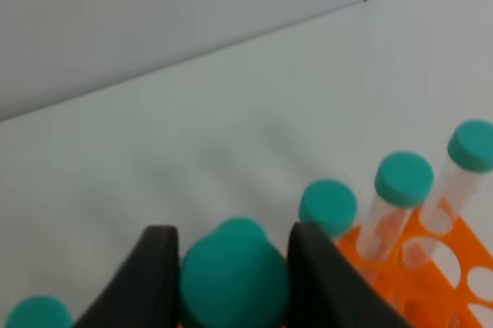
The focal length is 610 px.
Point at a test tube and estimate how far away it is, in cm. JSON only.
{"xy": [232, 288], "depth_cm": 10.7}
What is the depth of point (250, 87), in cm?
41.9
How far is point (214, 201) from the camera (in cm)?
36.0
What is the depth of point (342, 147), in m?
0.39
